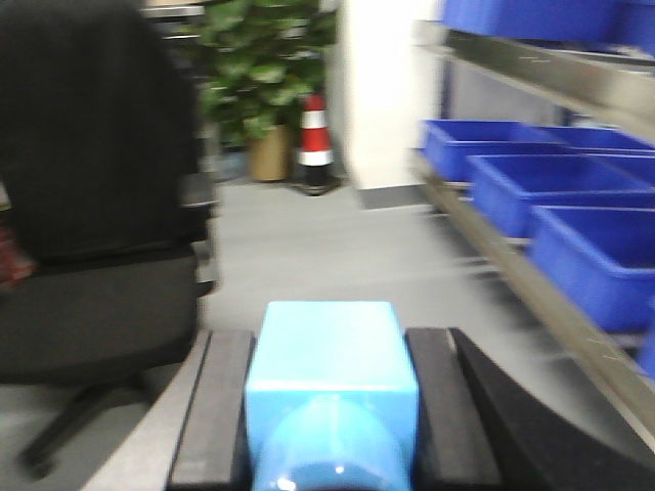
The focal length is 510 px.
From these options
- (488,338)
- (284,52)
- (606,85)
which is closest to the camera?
(606,85)

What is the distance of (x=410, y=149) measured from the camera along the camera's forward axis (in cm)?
227.7

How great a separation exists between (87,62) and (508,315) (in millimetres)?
1476

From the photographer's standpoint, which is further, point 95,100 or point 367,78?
point 367,78

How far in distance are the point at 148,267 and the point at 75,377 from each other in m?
0.367

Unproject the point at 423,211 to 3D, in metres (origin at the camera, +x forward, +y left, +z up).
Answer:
(2.480, -0.472, 0.090)

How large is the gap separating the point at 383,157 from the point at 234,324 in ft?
3.662

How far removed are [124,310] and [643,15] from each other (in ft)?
5.456

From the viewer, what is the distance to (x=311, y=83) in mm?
2570

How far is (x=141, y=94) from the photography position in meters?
1.302

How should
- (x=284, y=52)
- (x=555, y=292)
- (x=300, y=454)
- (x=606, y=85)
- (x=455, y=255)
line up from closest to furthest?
(x=300, y=454) → (x=606, y=85) → (x=555, y=292) → (x=455, y=255) → (x=284, y=52)

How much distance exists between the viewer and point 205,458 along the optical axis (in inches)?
3.11

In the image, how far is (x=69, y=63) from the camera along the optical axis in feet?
4.086

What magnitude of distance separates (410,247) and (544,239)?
882 millimetres

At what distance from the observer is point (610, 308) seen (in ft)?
3.640

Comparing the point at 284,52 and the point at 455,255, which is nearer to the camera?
the point at 455,255

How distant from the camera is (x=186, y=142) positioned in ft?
4.481

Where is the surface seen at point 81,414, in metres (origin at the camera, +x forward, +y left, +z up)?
(1.322, 0.629, -0.477)

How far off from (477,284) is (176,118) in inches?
48.06

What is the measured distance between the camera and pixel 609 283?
3.587 feet

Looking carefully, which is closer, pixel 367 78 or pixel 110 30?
pixel 110 30

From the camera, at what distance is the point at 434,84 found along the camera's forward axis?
2.278 m

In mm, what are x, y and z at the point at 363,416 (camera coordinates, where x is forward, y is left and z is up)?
(91, -7, -33)
